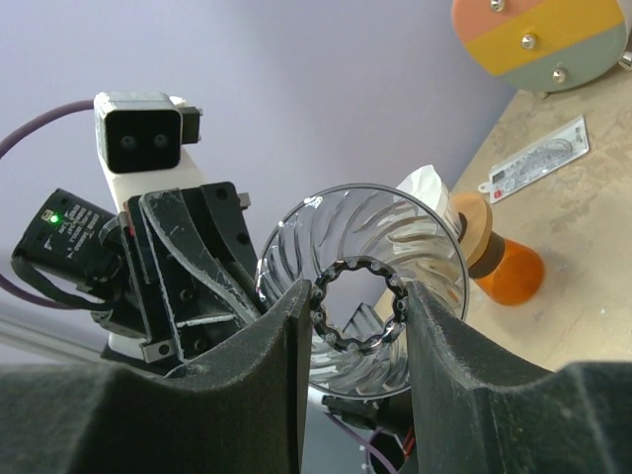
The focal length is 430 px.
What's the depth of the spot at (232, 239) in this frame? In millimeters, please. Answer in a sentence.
The distance between the lens and the spot at (232, 239) is 255 mm.
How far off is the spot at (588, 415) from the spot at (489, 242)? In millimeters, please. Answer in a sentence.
The 3D distance between the spot at (489, 242) and the spot at (588, 415) comes to 499 mm.
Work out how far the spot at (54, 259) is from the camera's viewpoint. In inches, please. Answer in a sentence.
In camera coordinates, the spot at (54, 259) has a depth of 11.7 in.
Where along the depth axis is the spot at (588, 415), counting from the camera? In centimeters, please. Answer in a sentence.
In camera coordinates, the spot at (588, 415) has a depth of 3.2 cm.
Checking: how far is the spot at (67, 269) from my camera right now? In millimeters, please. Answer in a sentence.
The z-distance from the camera to the spot at (67, 269) is 303 mm.
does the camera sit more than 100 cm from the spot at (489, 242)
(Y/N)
N
